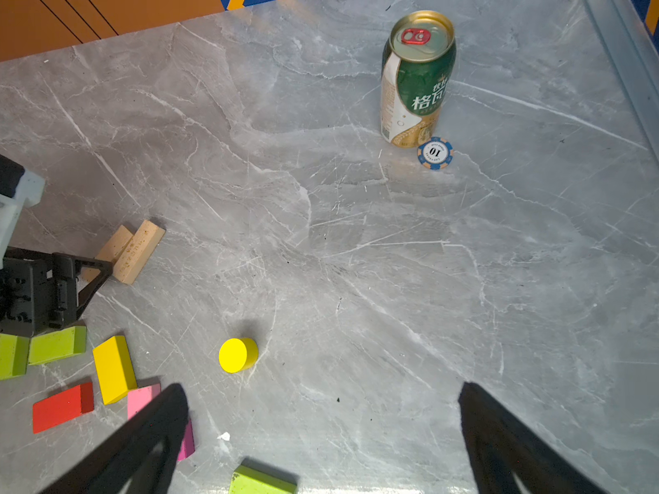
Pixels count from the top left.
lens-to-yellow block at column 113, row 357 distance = 0.312 meters
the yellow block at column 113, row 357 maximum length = 0.063 meters
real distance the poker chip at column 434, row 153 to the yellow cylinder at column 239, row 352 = 0.299 meters
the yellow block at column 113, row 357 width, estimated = 0.037 meters
